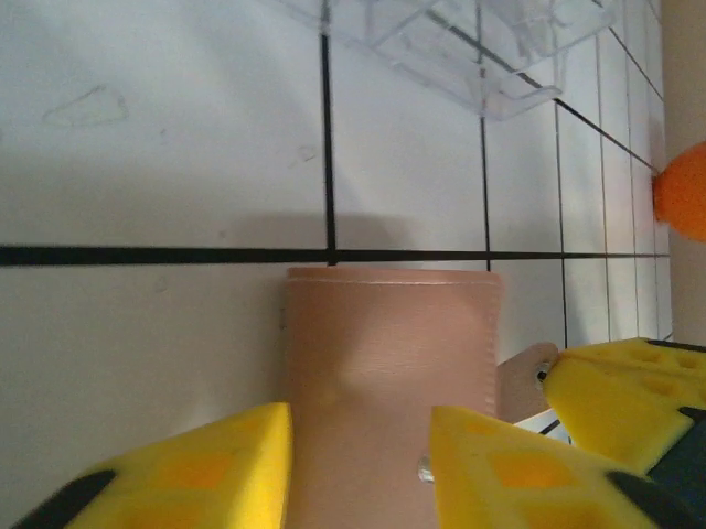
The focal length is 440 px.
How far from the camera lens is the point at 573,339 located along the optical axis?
28.3cm

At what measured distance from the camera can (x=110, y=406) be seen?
88 millimetres

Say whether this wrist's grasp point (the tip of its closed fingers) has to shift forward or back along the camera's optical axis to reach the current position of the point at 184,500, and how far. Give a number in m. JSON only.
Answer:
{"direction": "back", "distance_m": 0.035}

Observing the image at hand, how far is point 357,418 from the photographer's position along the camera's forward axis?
0.342ft

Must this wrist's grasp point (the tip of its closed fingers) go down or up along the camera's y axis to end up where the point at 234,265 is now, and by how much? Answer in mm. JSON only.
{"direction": "up", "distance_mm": 35}

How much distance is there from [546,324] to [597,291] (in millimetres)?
102

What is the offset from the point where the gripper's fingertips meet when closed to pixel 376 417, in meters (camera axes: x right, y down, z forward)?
(0.005, 0.002, 0.013)

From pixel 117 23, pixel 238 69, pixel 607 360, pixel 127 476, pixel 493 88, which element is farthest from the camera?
pixel 493 88

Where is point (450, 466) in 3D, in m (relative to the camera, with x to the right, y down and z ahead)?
(0.018, 0.036, 0.077)

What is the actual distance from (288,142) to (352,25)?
0.05 m

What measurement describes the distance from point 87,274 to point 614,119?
0.43m

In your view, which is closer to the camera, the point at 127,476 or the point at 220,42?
the point at 127,476

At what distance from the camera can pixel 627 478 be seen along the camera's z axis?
0.205ft

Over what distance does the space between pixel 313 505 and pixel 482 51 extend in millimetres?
203

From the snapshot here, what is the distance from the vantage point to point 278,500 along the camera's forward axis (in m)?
0.09

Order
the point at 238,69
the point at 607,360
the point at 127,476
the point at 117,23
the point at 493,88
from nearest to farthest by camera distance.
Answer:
the point at 127,476, the point at 117,23, the point at 238,69, the point at 607,360, the point at 493,88

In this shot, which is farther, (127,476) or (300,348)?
(300,348)

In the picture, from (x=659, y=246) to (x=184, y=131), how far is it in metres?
0.57

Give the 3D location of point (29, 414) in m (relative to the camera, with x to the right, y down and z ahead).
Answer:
(-0.058, 0.027, 0.078)

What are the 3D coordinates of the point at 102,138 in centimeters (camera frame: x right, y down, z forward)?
(-5.1, -2.6, 8.8)

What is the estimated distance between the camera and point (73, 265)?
8.4cm

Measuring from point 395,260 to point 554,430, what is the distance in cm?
17.6

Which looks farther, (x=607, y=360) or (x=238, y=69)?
(x=607, y=360)

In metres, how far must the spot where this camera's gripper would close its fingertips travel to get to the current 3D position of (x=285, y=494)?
0.02

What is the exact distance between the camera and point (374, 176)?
14.8 centimetres

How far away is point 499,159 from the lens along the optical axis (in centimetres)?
21.5

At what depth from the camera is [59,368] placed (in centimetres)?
8.2
